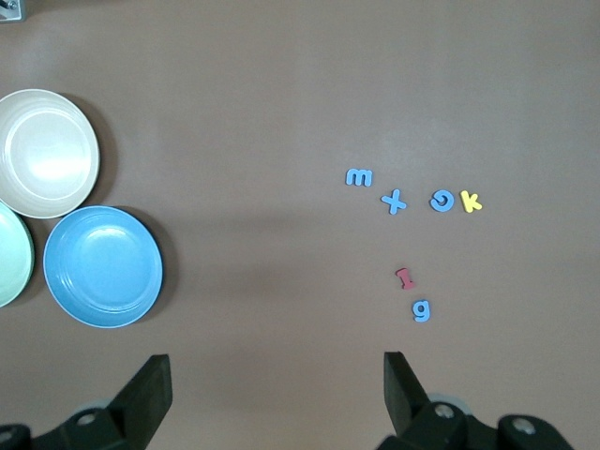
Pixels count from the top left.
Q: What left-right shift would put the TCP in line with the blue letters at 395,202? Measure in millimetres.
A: 153 millimetres to the right.
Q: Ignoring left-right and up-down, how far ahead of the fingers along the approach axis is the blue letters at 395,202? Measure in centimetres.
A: Roughly 38.5 centimetres.
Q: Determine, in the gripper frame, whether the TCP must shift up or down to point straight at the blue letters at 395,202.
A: Up.
